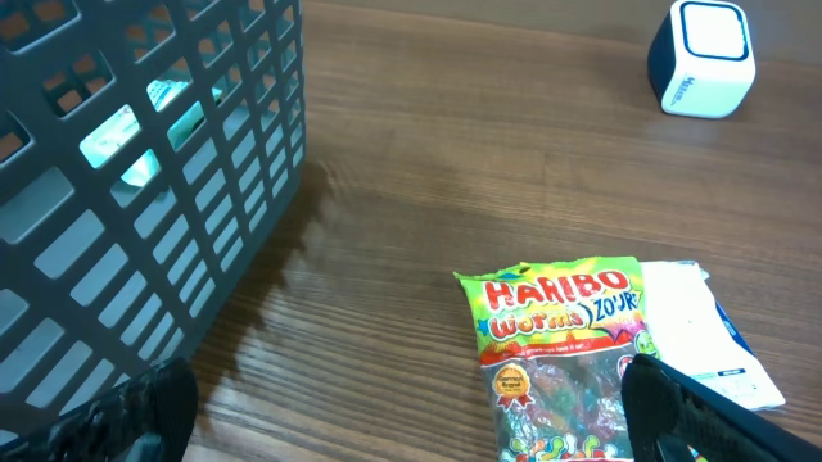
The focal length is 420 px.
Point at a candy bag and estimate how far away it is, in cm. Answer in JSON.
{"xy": [563, 335], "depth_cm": 28.2}
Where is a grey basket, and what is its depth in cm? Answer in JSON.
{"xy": [126, 257], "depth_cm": 18.4}
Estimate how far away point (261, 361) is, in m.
0.301
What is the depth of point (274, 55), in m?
0.257
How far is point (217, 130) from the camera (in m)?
0.221
